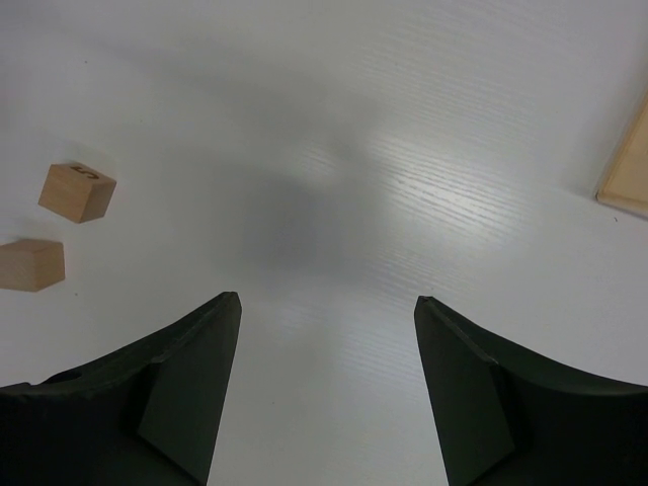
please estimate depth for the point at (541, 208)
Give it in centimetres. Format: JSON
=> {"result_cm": 28}
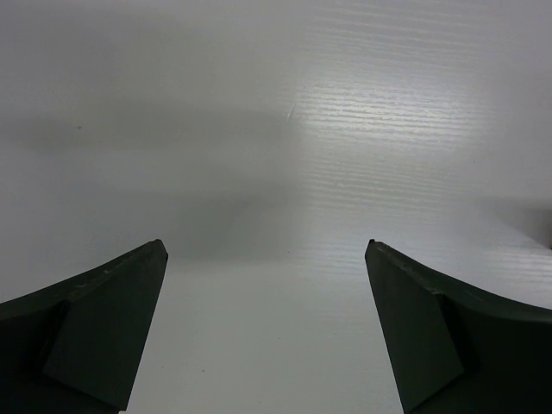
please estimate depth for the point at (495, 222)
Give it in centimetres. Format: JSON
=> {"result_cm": 24}
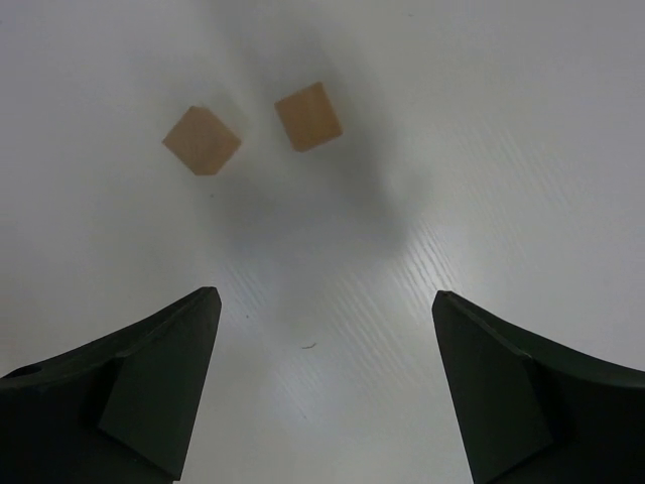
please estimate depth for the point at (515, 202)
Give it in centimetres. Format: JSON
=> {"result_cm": 26}
